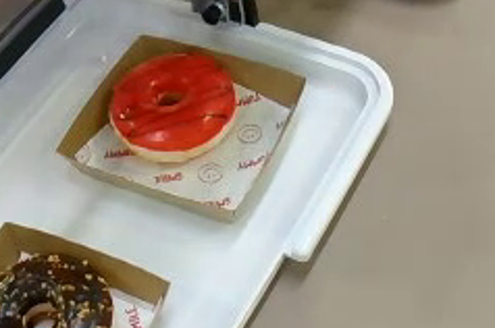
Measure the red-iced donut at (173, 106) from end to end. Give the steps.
True size ≈ 8.8 cm
Edges: (111, 106), (233, 106)
Apparent size = 233 - 111 = 122 px
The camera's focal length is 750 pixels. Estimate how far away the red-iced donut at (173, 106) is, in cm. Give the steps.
Depth = focal length · true size / apparent size = 750 · 8.8 / 122 = 54.1 cm
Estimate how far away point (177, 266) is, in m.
0.497
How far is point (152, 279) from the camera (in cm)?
47.2
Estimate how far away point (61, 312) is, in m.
0.460
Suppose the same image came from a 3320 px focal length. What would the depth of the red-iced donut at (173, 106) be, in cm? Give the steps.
Depth = focal length · true size / apparent size = 3320 · 8.8 / 122 = 239.5 cm
